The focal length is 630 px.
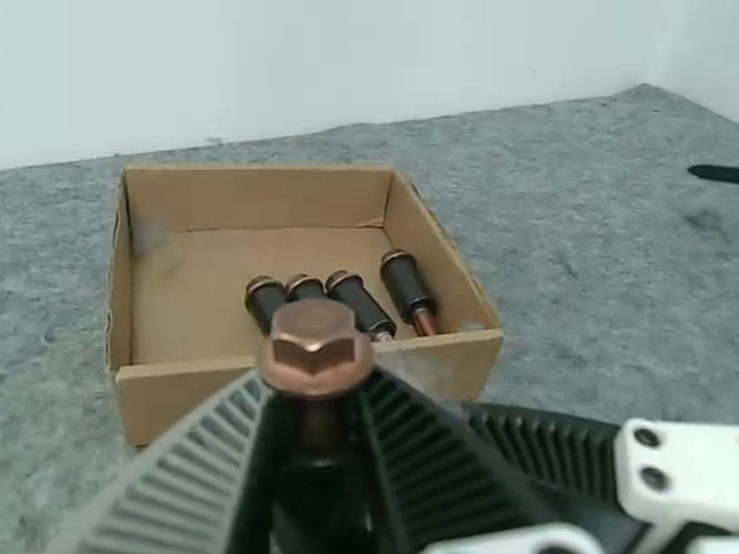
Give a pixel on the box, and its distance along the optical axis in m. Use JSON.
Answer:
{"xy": [176, 401], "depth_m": 0.226}

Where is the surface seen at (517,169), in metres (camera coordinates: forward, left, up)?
(0.488, -0.116, 0.084)

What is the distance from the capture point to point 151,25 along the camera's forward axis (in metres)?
0.40

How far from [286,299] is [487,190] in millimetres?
214

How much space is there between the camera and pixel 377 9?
1.585 feet

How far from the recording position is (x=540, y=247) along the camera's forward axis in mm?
397

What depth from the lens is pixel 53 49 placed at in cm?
38.2

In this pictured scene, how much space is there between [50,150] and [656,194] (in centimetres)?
43.2

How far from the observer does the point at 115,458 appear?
23.6 centimetres

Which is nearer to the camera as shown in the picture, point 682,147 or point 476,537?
point 476,537

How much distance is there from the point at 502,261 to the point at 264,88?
22.5cm

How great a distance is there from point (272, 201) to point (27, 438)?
171 millimetres

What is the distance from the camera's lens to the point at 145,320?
29.4 cm

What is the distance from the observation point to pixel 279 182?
34.6 cm

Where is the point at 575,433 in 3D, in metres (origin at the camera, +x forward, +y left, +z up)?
(0.126, -0.041, -0.031)

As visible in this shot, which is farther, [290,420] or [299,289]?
[299,289]

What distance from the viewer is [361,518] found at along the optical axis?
0.391ft

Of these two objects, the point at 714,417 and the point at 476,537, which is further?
the point at 714,417
